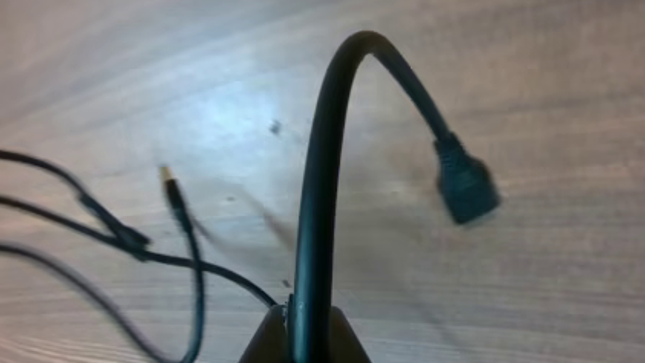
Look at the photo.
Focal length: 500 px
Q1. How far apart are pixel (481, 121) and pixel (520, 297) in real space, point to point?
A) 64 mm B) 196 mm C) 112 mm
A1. C) 112 mm

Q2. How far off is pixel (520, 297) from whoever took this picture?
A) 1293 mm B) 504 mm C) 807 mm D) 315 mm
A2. D) 315 mm

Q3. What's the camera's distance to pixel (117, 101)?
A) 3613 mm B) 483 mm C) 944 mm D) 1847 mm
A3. B) 483 mm

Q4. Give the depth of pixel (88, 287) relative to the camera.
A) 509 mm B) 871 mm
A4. A) 509 mm

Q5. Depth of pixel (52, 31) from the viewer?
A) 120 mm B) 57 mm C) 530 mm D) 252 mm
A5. C) 530 mm

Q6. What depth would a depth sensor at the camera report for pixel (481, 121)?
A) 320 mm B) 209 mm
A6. A) 320 mm

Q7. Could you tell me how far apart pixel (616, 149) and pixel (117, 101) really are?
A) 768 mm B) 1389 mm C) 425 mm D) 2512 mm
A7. C) 425 mm

